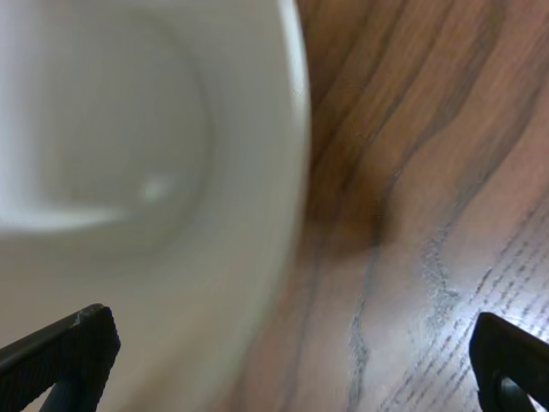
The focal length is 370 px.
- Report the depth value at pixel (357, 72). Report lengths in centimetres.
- It's roughly 12.1 centimetres from the lens.
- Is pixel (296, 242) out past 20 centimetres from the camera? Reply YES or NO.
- NO
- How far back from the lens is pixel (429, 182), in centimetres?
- Its depth is about 12.3 centimetres.
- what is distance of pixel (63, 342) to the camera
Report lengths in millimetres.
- Close to 77 millimetres.
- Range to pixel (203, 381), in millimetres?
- Roughly 150 millimetres.
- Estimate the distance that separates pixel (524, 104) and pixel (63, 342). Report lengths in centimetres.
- ~14.2 centimetres
